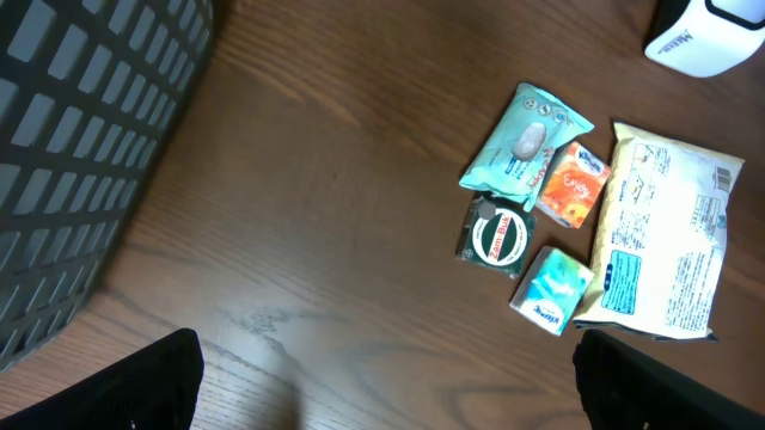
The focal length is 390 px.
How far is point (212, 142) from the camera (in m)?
0.370
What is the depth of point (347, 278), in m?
0.386
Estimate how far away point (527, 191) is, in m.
0.376
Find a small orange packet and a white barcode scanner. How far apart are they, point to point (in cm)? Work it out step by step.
Small orange packet: pixel (580, 173), depth ≈ 38.1 cm
White barcode scanner: pixel (708, 34), depth ≈ 37.8 cm
Offset across the image ≈ 18.6 cm
Depth offset = 38.1 - 37.8 = 0.3 cm
Straight-line distance = √(offset across the image² + depth offset²) = √(18.6² + 0.3²) = 18.6 cm
